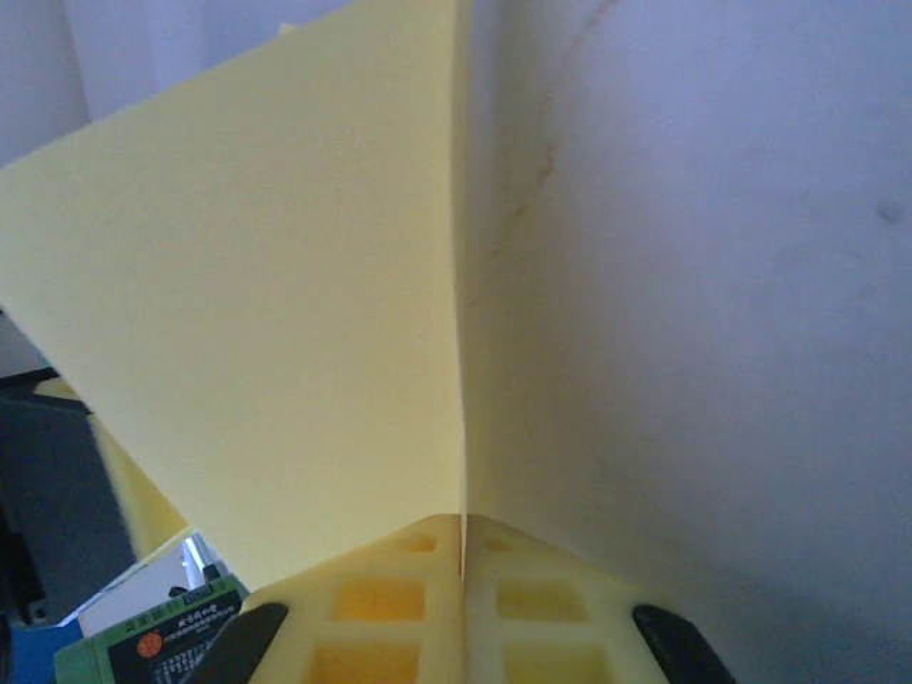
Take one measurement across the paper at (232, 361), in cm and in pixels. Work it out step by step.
Real size ≈ 10.9 cm
Edge pixels: (226, 63), (237, 573)
Apparent size = √((237 − 226)² + (573 − 63)²) = 510 px
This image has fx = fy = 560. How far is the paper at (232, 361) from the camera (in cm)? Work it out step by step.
Distance = focal length × real size ÷ apparent size = 560 × 10.9 ÷ 510 = 12.0 cm
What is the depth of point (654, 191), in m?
0.070
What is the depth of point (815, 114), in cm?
5.5
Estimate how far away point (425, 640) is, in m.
0.057
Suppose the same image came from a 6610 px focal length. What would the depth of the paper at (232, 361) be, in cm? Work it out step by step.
Distance = focal length × real size ÷ apparent size = 6610 × 10.9 ÷ 510 = 141.3 cm
